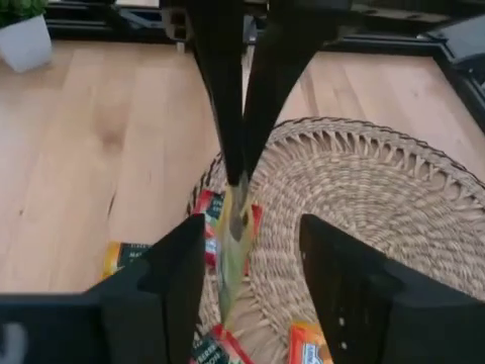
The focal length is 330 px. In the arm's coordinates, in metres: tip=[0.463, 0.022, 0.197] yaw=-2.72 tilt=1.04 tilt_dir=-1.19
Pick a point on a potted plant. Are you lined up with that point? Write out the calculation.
Potted plant: pixel (10, 20)
Spot straight below the gripper: (211, 359)
Offset right in the image ≈ -0.249 m
Offset up in the image ≈ 0.333 m
Image right, in the arm's axes = (cos(yaw), sin(yaw)) = (cos(-2.72), sin(-2.72)) = (-0.912, -0.409)
Image up, in the arm's axes = (-sin(yaw), cos(yaw)) = (0.409, -0.912)
Move = offset right * image right + offset up * image up = -0.249 * (-0.912, -0.409) + 0.333 * (0.409, -0.912) = (0.363, -0.202) m
Target = tip + move = (0.463, 0.022) + (0.363, -0.202) = (0.826, -0.180) m
Distance to move = sqrt(0.363^2 + (-0.202)^2) = 0.415 m
Lined up (within 0.02 m)? 0.415 >= 0.02, so no
